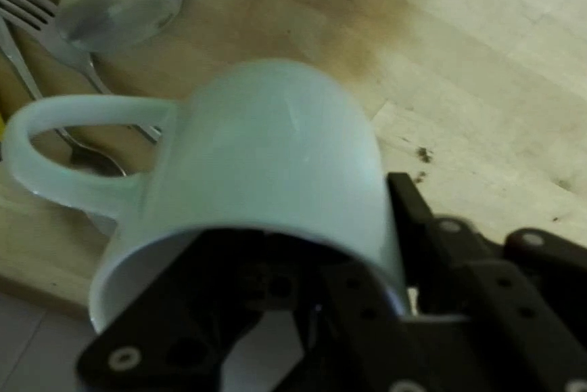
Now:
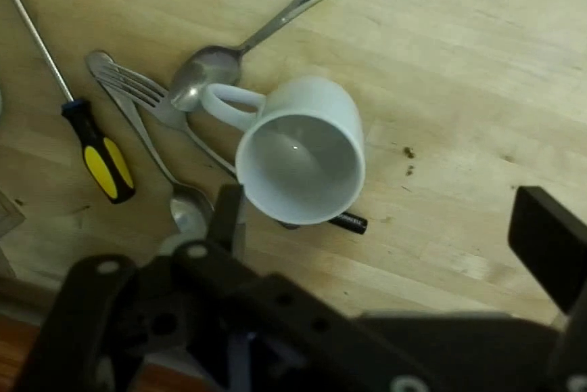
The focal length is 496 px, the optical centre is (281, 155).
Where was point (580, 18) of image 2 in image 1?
out of view
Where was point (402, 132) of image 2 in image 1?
[422, 127]
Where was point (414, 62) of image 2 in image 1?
[469, 29]
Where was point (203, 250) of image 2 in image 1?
on the gripper
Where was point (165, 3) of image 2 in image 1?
out of view
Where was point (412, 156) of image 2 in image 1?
[427, 160]
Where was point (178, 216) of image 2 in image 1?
hidden
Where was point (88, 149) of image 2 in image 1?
out of view
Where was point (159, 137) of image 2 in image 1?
[50, 76]
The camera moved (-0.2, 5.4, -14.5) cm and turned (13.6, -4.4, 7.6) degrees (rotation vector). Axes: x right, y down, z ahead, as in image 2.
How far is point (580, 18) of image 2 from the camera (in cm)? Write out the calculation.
In image 1: out of view, so can't triangulate
Depth ≈ 34.5 cm
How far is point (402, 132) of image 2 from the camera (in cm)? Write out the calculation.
In image 1: (422, 127)
Lens distortion: small
With the camera's turn undone = (422, 127) rotated by (-13.6, 4.4, -7.6) degrees = (469, 224)
Parallax in y = 224 - 132 = 92 px
Pixels from centre = 224 - 155 = 69 px
Depth = (focal length * move down - pixels from centre * move ahead) / parallax = (496 * 5.4 - 69 * (-14.5)) / 92 = (2678.4 - (-1000.5)) / 92 = 3678.9 / 92 = 40.0 cm
